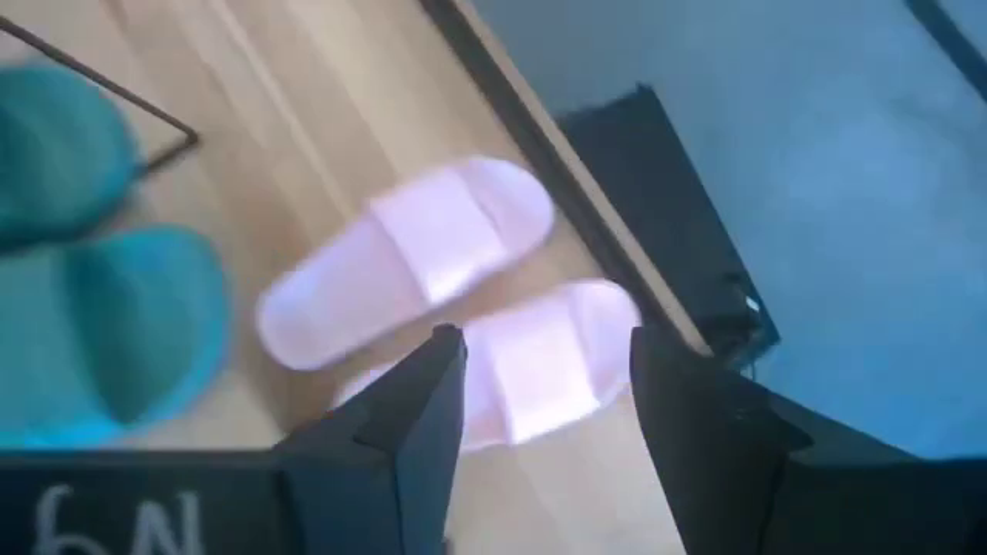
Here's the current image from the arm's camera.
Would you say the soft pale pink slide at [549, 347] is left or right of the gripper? right
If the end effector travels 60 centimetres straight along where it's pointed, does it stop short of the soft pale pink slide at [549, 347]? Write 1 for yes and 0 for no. 0
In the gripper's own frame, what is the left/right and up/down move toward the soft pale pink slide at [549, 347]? 3.6 centimetres right; 12.8 centimetres down
